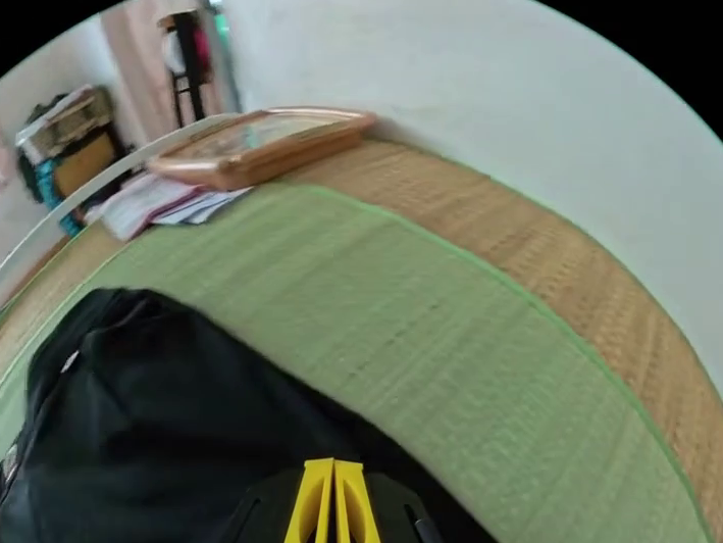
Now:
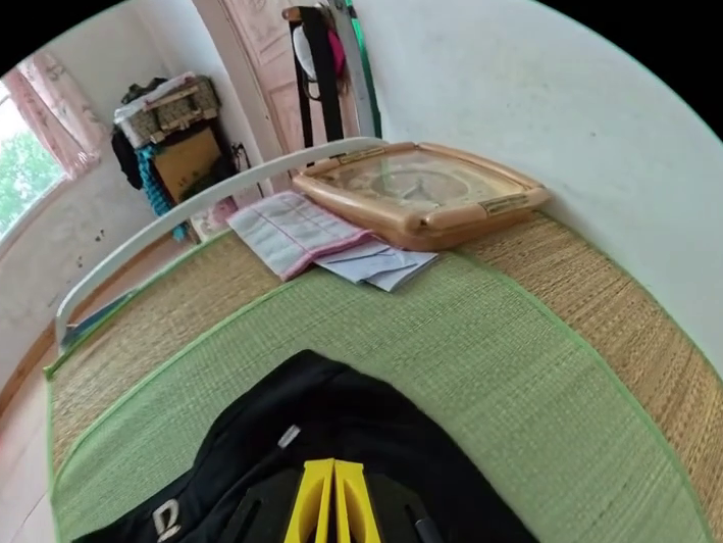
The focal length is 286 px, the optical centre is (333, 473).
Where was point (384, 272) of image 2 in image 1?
[201, 209]
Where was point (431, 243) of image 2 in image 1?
[247, 178]
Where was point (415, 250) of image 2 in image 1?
[236, 189]
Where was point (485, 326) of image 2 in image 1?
[280, 223]
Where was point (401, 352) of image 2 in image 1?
[199, 263]
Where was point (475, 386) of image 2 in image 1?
[258, 266]
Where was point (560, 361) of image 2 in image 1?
[354, 230]
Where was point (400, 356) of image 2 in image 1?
[197, 266]
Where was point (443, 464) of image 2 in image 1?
[204, 324]
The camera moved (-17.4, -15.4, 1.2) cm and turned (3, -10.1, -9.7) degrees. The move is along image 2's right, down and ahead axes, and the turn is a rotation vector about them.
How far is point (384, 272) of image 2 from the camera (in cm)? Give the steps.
Same point in image 1: (201, 209)
Lens distortion: too large to triangulate
Estimated depth ≈ 40.1 cm
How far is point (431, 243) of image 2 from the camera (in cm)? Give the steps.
Same point in image 1: (247, 178)
Lens distortion: too large to triangulate
Estimated depth ≈ 38.2 cm
